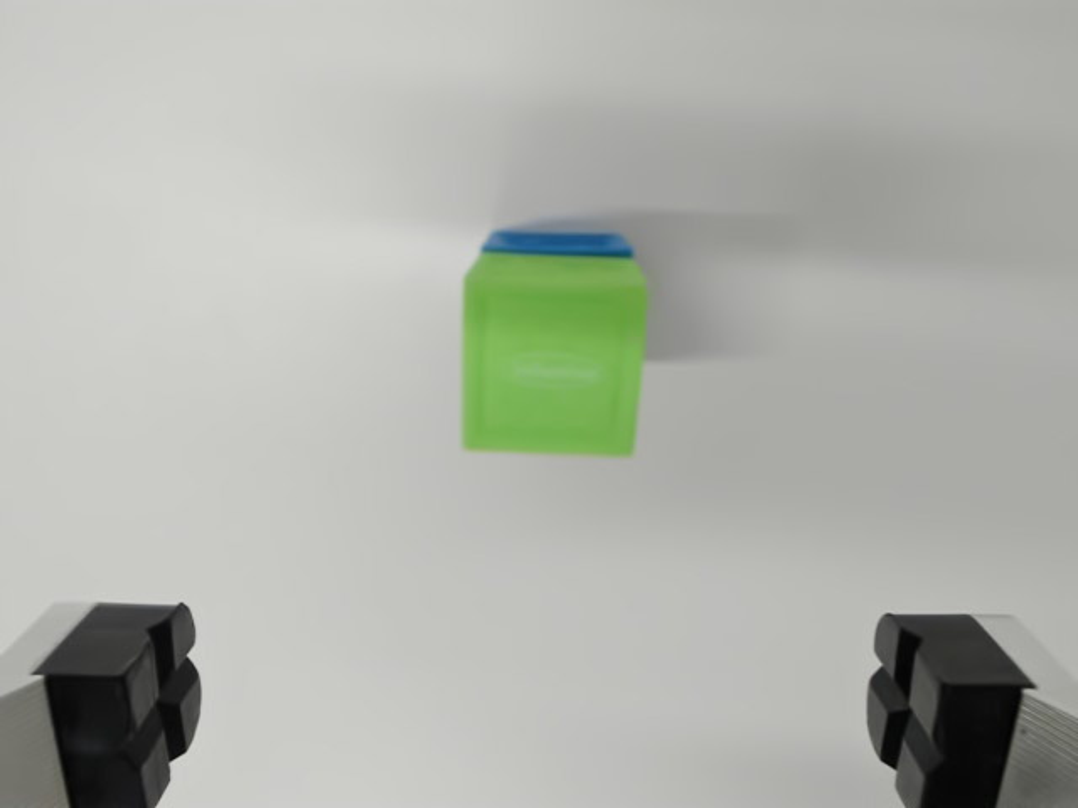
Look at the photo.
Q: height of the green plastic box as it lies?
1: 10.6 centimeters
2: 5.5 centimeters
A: 1
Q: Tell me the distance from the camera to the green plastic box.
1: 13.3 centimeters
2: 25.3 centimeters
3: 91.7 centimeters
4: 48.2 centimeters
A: 2
